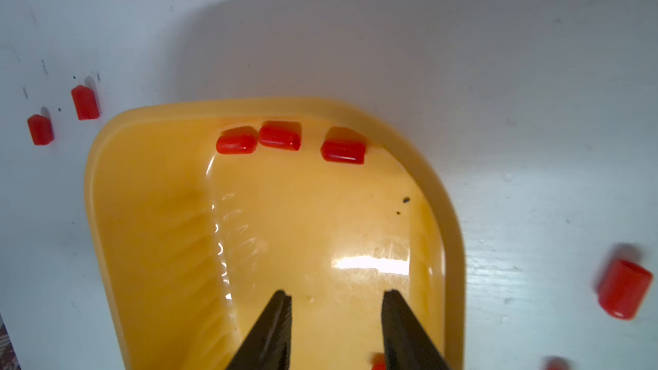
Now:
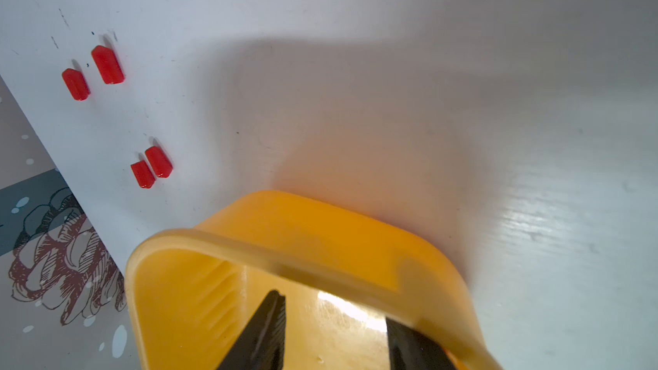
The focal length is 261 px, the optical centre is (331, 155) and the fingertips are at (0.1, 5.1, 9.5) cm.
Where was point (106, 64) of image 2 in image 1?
[82, 102]
